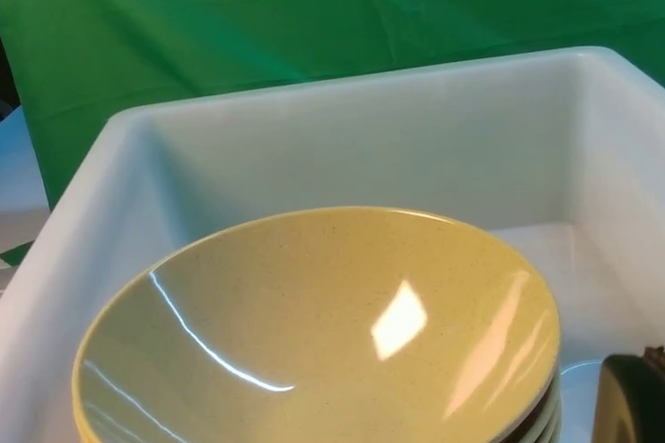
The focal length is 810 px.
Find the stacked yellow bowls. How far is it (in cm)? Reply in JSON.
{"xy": [321, 352], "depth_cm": 42.2}
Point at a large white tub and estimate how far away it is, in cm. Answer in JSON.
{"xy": [357, 101], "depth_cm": 63.9}
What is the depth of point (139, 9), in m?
0.66
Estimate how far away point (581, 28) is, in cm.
67.2
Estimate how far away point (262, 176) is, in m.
0.66
